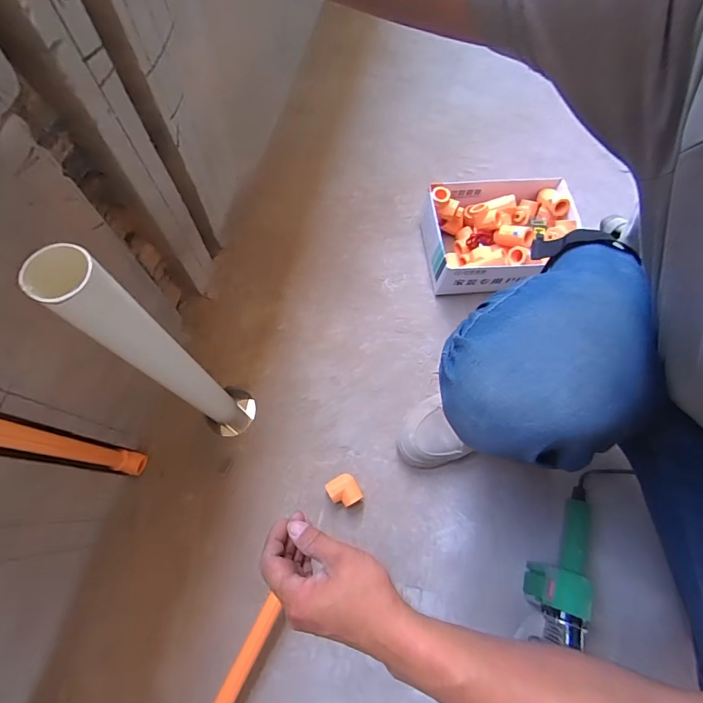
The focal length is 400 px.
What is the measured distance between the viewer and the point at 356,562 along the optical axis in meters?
0.35

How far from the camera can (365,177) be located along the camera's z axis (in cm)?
92.7

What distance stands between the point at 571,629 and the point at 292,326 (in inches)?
25.06

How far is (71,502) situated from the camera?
55.9 cm

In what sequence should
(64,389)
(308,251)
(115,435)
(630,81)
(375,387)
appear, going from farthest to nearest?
1. (308,251)
2. (375,387)
3. (115,435)
4. (64,389)
5. (630,81)

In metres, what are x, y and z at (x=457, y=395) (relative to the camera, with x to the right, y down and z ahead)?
(0.082, 0.034, 0.314)

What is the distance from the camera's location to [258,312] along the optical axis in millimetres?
799

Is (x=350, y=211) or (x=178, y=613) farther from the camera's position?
(x=350, y=211)

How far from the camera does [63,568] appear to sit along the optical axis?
562 millimetres

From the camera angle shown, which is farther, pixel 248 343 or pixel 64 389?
pixel 248 343

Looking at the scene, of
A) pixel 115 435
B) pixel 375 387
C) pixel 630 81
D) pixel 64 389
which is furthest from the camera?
pixel 375 387

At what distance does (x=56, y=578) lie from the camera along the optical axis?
554 millimetres

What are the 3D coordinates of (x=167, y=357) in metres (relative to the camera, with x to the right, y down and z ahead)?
(-0.212, 0.007, 0.467)

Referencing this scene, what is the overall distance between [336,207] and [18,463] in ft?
2.33

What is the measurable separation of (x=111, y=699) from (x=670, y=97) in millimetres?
898

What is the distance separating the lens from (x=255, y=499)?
2.252 feet

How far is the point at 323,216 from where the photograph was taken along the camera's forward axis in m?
0.88

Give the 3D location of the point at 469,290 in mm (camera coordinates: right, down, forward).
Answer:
(238, -122, 816)

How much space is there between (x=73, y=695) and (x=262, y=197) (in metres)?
0.89

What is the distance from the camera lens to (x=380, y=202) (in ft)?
3.00

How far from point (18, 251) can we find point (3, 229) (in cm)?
2.5

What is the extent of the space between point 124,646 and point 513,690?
0.60 m

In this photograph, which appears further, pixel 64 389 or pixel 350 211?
pixel 350 211
